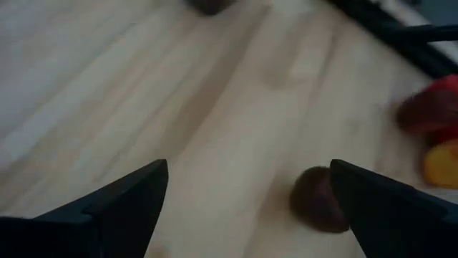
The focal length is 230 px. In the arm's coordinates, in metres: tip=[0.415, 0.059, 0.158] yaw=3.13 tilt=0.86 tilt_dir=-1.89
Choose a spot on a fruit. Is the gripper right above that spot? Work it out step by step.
Fruit: pixel (313, 205)
Spot straight below the gripper: (192, 211)
Gap right in the picture: about 0.105 m
Gap up in the picture: about 0.002 m
Picture right, in the arm's axes = (cos(yaw), sin(yaw)) = (cos(3.13), sin(3.13)) = (-1.000, 0.012)
Picture up, in the arm's axes = (-sin(yaw), cos(yaw)) = (-0.012, -1.000)
Move = gap right * picture right + gap up * picture up = 0.105 * (-1.000, 0.012) + 0.002 * (-0.012, -1.000) = (-0.105, -0.001) m
Goal = tip + move = (0.415, 0.059) + (-0.105, -0.001) = (0.310, 0.058) m
Distance to move = sqrt((-0.105)^2 + (-0.001)^2) = 0.105 m
Lined up (within 0.02 m)? 0.105 >= 0.02, so no
